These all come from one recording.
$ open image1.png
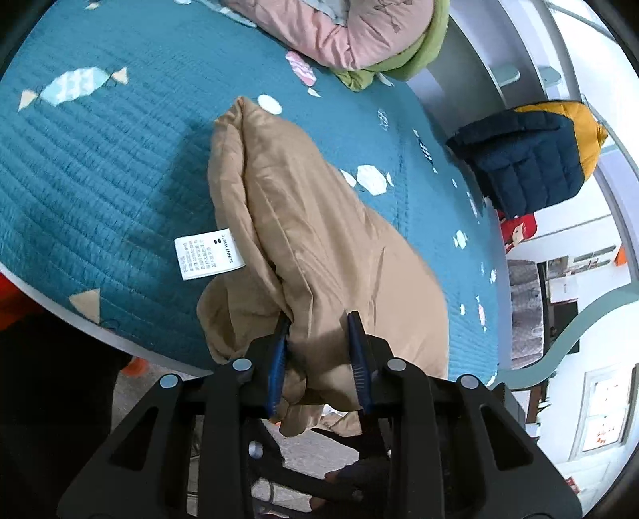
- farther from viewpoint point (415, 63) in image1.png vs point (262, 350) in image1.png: point (415, 63) in image1.png
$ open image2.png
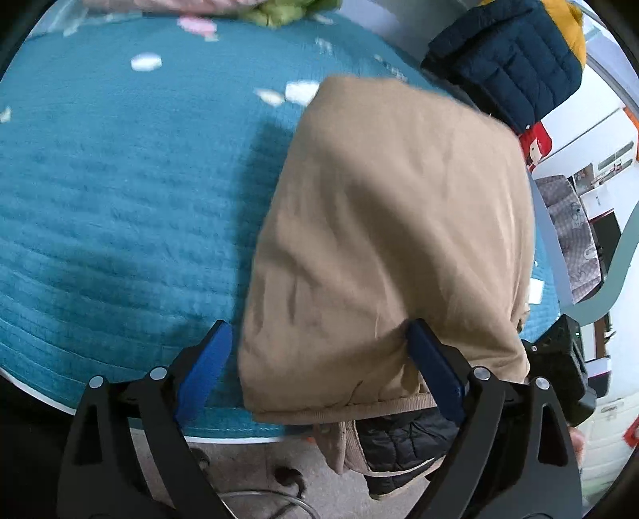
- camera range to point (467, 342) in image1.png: 25.3 in
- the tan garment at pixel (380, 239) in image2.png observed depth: 4.6 in
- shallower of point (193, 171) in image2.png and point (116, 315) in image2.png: point (116, 315) in image2.png
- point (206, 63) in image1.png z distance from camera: 9.9 in
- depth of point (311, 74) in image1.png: 16.2 in
